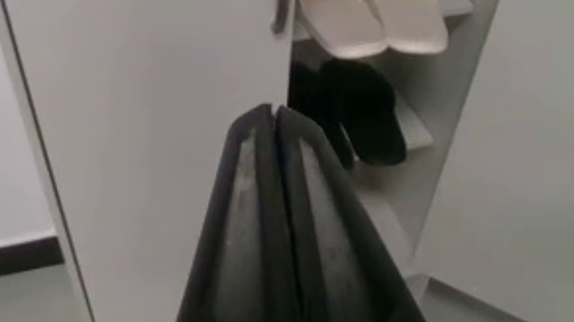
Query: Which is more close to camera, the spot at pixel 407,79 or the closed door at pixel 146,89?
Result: closed door at pixel 146,89
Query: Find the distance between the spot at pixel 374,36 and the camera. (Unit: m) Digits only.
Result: 0.641
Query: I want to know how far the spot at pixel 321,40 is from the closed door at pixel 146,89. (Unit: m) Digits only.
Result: 0.187
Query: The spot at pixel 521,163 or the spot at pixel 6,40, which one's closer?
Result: spot at pixel 6,40
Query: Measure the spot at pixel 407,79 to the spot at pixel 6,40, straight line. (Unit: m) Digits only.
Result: 0.572
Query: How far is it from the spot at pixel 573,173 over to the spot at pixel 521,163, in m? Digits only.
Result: 0.053
